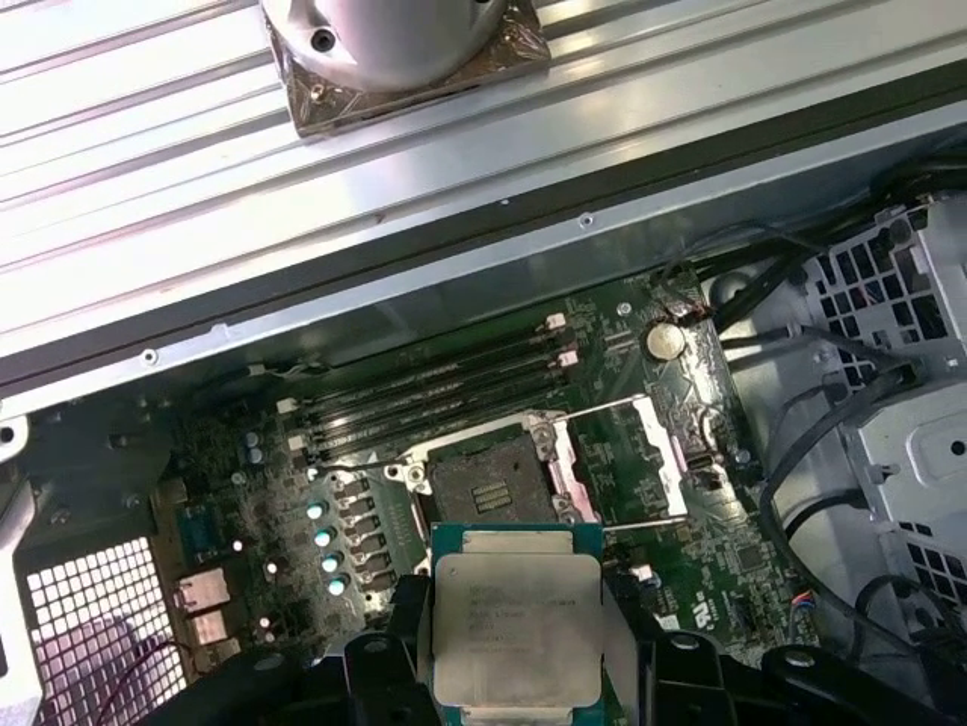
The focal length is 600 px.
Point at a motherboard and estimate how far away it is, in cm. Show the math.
Pixel: (307, 548)
Endpoints: (176, 602), (755, 455)
Size in pixels = sqrt((755 - 176)^2 + (602 - 455)^2) = 597 px
Physical size: about 30.5 cm
Depth = focal length * physical size / size in pixels = 600 * 30.5 / 597 = 30.7 cm
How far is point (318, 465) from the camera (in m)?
0.318
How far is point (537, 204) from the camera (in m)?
0.180
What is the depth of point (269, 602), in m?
0.319
